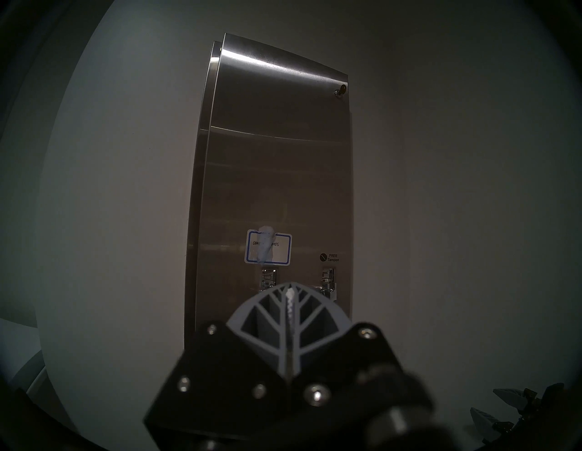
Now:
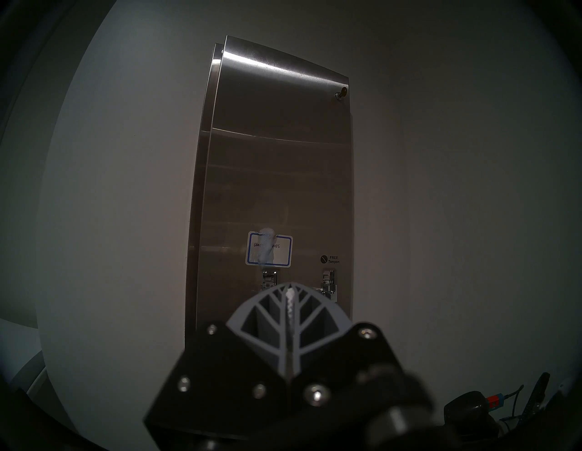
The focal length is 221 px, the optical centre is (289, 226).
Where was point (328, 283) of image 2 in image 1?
[328, 281]
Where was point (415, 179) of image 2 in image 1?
[415, 177]
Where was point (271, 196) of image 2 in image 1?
[270, 195]
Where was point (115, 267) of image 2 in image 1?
[114, 266]
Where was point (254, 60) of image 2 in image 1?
[253, 58]
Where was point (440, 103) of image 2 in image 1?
[439, 101]
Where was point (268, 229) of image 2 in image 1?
[267, 227]
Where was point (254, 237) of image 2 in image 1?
[253, 236]
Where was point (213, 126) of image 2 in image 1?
[211, 125]
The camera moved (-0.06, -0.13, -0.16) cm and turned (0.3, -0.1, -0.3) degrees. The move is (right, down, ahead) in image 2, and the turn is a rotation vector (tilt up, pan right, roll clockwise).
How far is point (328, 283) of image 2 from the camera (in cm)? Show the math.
Same point in image 1: (328, 281)
Lens distortion: small
Corrected for the turn = (328, 281) rotated by (-0.3, 0.1, 0.3) degrees = (328, 282)
Disparity in y = 282 - 283 = -1 px, too small to triangulate
Depth ≈ 44.4 cm
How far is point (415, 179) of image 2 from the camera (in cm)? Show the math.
Same point in image 1: (415, 177)
Lens distortion: small
Corrected for the turn = (415, 177) rotated by (-0.3, 0.1, 0.3) degrees = (416, 179)
Disparity in x = 416 - 415 = 1 px, too small to triangulate
Depth ≈ 63.2 cm
